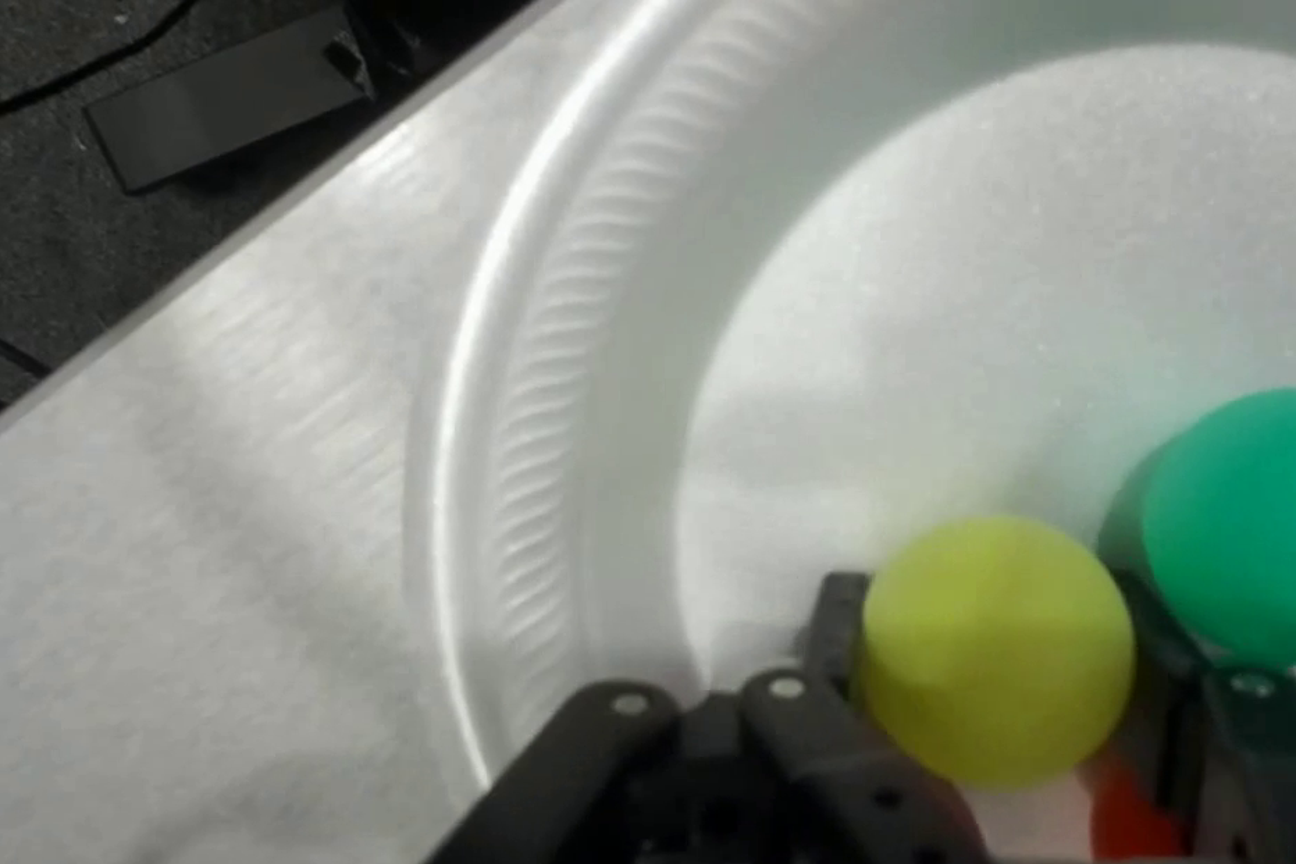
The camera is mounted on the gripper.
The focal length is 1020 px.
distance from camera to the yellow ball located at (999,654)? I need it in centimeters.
~14.1 cm.
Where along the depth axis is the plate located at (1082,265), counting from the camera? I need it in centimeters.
~16.0 cm.
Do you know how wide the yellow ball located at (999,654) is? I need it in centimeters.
~3.9 cm.
